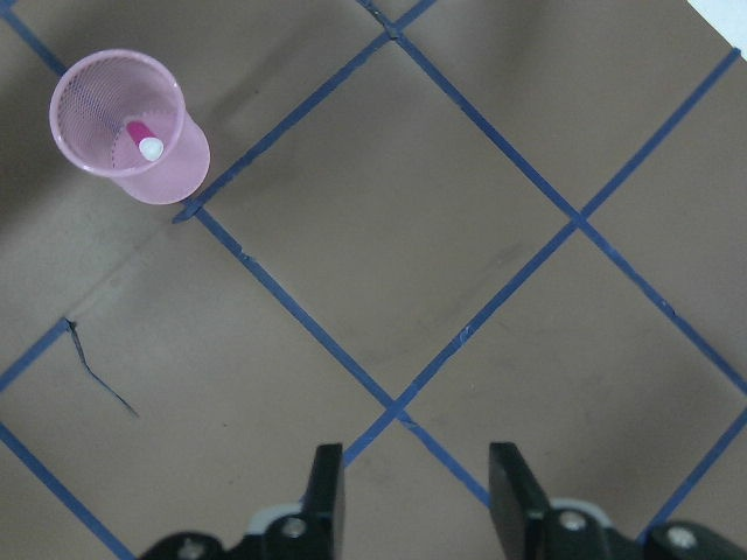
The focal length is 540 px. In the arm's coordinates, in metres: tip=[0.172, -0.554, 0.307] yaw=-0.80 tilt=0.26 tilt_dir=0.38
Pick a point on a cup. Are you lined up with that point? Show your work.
Cup: at (123, 125)
Where the gripper would land: (357, 398)
Error right in the image ≈ -0.191 m
Error up in the image ≈ 0.228 m
Image right, in the arm's axes = (cos(yaw), sin(yaw)) = (cos(-0.80), sin(-0.80)) = (0.697, -0.717)
Image up, in the arm's axes = (-sin(yaw), cos(yaw)) = (0.717, 0.697)
Move = error right * image right + error up * image up = -0.191 * (0.697, -0.717) + 0.228 * (0.717, 0.697) = (0.030, 0.296) m
Target = tip + move = (0.172, -0.554) + (0.030, 0.296) = (0.202, -0.258) m
Distance to move = sqrt(0.030^2 + 0.296^2) = 0.298 m
Lined up (within 0.02 m)? 0.298 >= 0.02, so no
